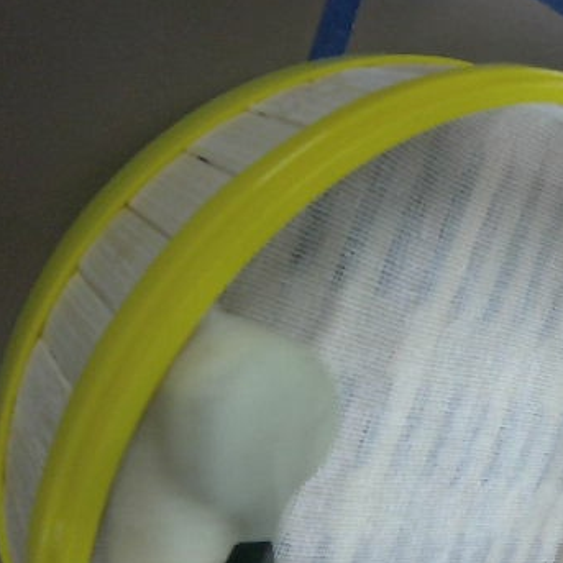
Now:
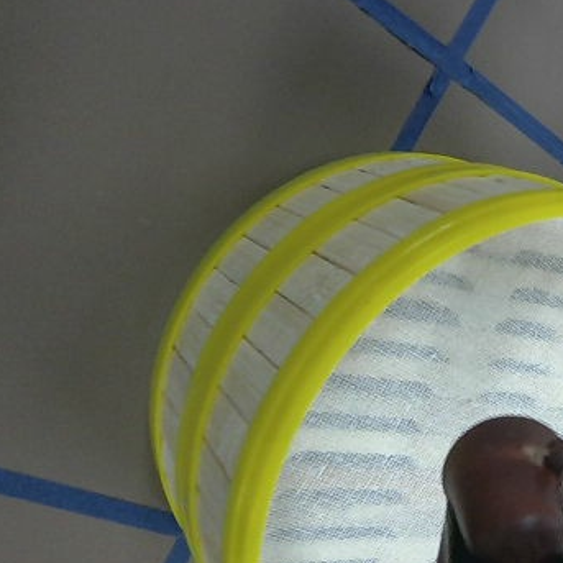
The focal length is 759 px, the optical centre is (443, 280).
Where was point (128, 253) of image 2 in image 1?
out of view
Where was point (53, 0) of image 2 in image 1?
out of view
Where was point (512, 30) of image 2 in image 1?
out of view
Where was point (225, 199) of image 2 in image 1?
[36, 204]
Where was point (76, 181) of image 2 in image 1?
out of view
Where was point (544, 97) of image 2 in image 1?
out of view
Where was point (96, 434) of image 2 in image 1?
out of view
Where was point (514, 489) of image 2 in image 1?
moved
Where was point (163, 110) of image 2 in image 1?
out of view
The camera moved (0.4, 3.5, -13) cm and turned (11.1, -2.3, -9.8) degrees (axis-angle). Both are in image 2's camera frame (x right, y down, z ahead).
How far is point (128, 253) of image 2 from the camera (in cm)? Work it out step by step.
Same point in image 1: out of view, so can't triangulate
Estimated depth ≈ 29.4 cm
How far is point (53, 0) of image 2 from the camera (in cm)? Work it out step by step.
Same point in image 1: out of view, so can't triangulate
Estimated depth ≈ 26.2 cm
